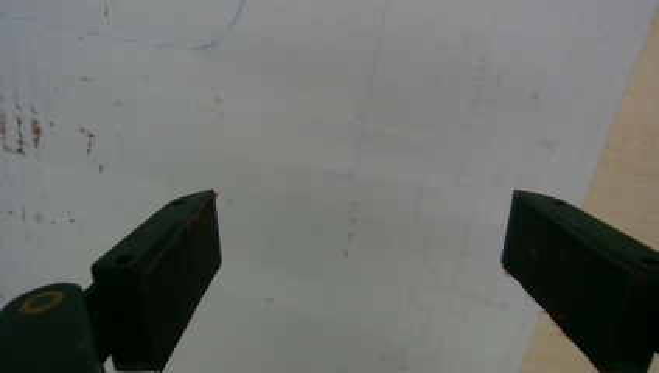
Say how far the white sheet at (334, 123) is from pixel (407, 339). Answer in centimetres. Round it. 14
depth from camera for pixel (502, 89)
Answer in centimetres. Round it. 18
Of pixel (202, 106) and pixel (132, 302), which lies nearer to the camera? pixel (132, 302)
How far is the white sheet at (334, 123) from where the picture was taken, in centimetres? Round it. 19
